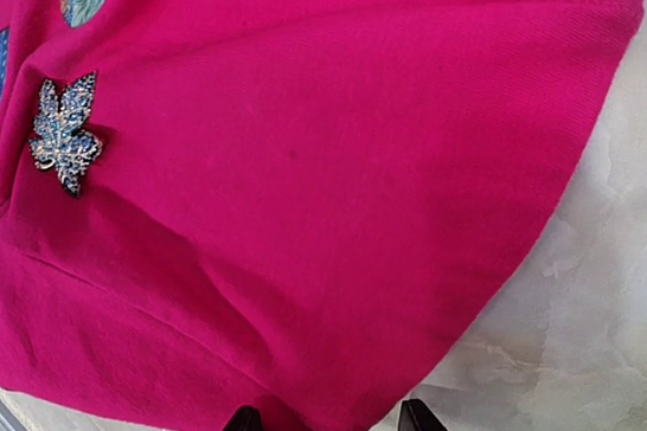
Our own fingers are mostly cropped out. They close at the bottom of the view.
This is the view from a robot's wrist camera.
pointing at the narrow sparkly blue brooch: required horizontal and vertical move
=> left by 83 millimetres; up by 58 millimetres
What is the two-direction offset between the gripper axis and the garment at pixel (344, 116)?
=> right by 4 millimetres; up by 70 millimetres
How much more must the gripper move forward for its fingers to be level with the narrow sparkly blue brooch?
=> approximately 48 millimetres
